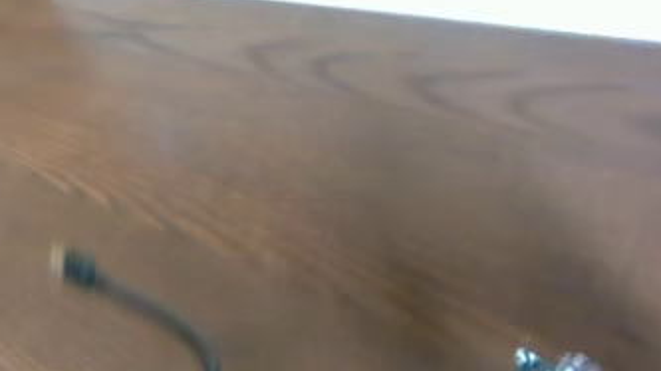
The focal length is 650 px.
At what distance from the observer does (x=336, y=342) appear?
1.557ft

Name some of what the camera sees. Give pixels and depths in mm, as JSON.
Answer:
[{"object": "small plug", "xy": [74, 264], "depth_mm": 565}]

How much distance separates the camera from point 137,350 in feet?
1.620

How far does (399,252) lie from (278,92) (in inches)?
9.75

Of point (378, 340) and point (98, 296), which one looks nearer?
point (378, 340)

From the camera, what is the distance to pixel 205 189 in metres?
0.602

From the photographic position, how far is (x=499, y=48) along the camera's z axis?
66.8 cm

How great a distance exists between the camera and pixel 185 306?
0.516m

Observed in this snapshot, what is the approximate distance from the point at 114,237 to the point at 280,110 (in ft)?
0.698

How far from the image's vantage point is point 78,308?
0.530m

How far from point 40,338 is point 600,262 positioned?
44.0 centimetres

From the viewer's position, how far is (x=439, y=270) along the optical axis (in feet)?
1.653

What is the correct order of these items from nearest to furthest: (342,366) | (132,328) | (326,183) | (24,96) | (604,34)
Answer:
(342,366), (132,328), (326,183), (604,34), (24,96)

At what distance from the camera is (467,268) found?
0.502 meters

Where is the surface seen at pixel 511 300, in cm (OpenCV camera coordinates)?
(12.4, 8.1, 47.9)

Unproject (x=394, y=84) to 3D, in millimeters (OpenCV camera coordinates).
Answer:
(59, -99, 659)

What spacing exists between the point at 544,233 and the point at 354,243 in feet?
0.462
